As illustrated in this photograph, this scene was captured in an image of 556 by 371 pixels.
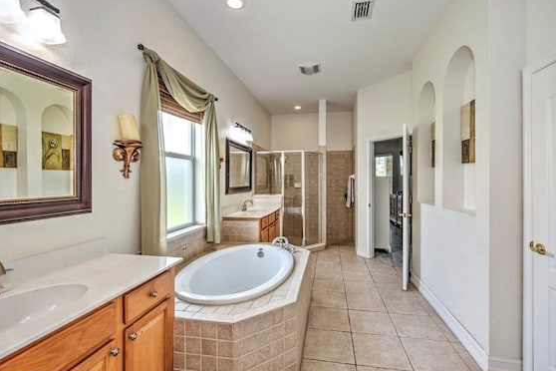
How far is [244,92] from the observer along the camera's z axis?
3.94 m

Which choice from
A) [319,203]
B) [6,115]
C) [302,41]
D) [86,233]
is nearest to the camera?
[6,115]

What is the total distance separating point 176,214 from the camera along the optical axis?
2500mm

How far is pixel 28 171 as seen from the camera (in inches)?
45.3

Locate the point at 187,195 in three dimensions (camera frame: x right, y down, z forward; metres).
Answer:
(-0.94, 0.10, 2.66)

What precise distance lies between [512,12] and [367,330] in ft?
8.46

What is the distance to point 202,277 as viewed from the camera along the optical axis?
229cm

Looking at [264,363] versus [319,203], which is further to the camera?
[319,203]

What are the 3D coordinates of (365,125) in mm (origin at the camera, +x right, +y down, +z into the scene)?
(1436, -997, 4063)

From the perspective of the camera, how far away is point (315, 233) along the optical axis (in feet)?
15.6

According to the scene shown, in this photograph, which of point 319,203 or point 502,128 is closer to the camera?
point 502,128

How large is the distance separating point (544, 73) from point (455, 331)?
6.49 feet

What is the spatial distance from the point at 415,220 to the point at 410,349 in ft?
5.17

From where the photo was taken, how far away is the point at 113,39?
155 centimetres

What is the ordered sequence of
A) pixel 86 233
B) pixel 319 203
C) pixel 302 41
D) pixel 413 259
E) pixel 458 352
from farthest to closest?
pixel 319 203 → pixel 413 259 → pixel 302 41 → pixel 458 352 → pixel 86 233

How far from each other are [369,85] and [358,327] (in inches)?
134

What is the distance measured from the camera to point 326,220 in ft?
16.6

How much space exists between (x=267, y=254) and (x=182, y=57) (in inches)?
82.0

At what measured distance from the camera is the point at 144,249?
1.76 meters

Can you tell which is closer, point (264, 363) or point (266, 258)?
point (264, 363)

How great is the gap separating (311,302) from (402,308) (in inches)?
35.6

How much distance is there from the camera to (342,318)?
239cm

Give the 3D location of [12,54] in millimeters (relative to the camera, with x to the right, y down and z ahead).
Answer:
(-1097, -544, 1057)
